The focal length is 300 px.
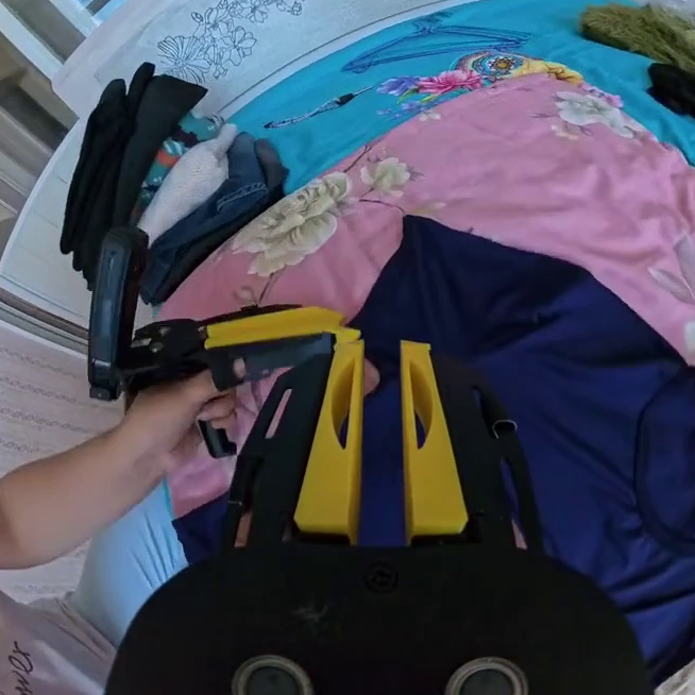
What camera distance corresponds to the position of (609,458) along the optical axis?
163mm

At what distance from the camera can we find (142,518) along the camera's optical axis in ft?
1.210

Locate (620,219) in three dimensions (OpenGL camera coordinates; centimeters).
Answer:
(26.5, 12.7, -19.7)

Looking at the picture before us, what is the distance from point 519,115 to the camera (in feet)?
0.952

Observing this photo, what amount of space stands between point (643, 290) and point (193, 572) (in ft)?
1.092

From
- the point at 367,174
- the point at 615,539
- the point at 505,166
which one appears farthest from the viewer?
the point at 367,174

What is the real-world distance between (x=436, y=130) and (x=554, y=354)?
34.3 centimetres

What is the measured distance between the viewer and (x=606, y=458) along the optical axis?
164 millimetres

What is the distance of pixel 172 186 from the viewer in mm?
370

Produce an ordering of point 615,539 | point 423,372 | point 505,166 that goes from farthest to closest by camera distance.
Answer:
point 505,166 > point 615,539 > point 423,372

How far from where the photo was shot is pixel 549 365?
0.662 feet

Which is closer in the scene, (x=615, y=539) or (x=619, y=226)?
(x=615, y=539)

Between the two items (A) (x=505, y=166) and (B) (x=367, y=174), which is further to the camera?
(B) (x=367, y=174)

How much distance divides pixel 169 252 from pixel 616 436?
622mm

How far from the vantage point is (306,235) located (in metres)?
0.364

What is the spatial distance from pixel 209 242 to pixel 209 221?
45mm

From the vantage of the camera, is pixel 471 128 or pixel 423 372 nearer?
pixel 423 372

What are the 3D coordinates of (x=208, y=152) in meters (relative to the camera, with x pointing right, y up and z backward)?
(-0.216, 0.289, -0.368)

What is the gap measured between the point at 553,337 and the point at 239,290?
354 millimetres

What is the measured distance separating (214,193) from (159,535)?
53.4 cm

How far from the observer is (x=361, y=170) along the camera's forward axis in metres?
0.372

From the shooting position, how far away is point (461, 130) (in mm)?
320

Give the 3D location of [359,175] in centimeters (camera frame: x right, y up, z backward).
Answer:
(1.3, 23.5, -37.0)
